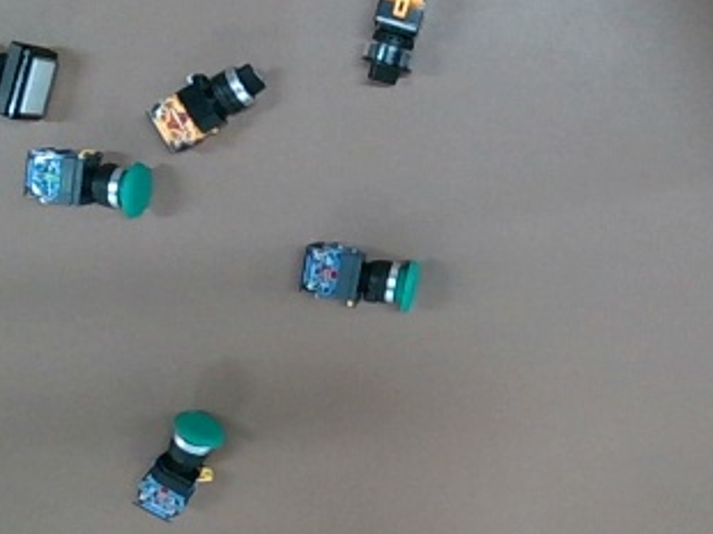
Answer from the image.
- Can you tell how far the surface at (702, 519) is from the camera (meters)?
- 0.652 meters.
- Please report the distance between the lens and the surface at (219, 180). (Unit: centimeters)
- 64.4 centimeters.
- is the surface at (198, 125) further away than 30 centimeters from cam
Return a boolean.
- True
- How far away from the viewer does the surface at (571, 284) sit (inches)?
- 24.8 inches.
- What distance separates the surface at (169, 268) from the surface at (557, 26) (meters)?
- 0.324 meters.
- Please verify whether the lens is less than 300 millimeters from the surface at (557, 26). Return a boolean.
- False
